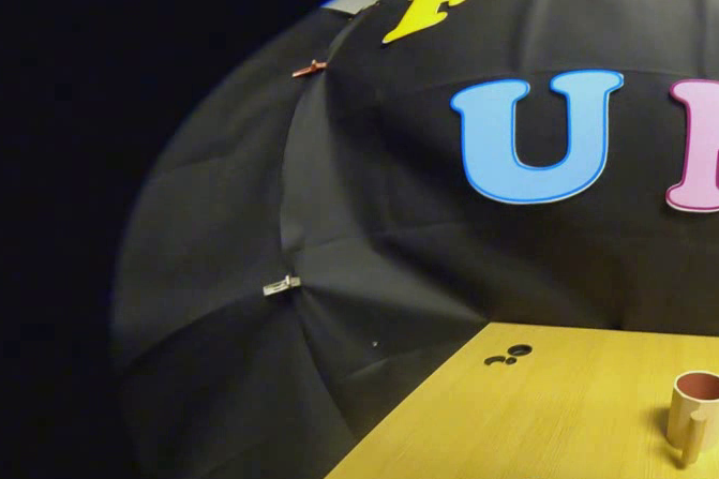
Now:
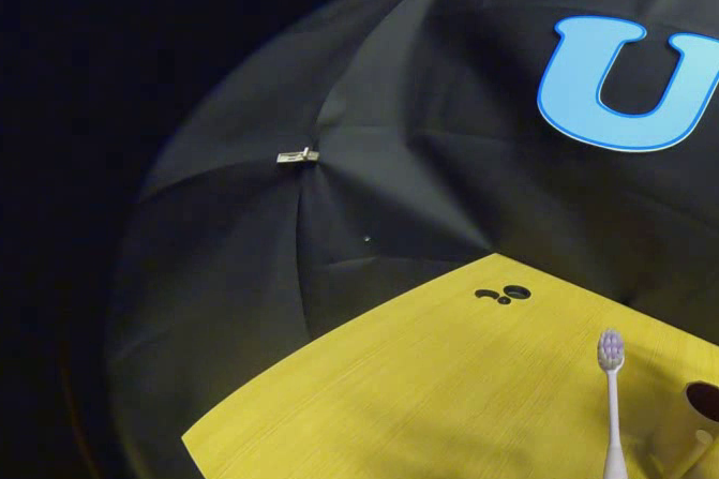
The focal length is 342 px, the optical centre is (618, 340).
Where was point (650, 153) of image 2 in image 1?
[581, 193]
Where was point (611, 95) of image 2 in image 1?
[526, 154]
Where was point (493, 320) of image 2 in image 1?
[507, 380]
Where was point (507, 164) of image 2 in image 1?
[466, 242]
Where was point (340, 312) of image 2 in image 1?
[376, 408]
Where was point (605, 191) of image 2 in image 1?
[557, 239]
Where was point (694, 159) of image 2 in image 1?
[618, 184]
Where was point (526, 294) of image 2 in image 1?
[528, 349]
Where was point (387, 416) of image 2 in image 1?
[446, 475]
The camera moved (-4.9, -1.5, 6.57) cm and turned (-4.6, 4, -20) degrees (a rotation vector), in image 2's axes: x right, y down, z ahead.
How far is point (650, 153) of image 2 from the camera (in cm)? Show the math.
Match in image 1: (581, 193)
Lens distortion: too large to triangulate
Depth: about 49.8 cm
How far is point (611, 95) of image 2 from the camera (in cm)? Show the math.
Match in image 1: (526, 154)
Lens distortion: too large to triangulate
Depth: about 43.4 cm
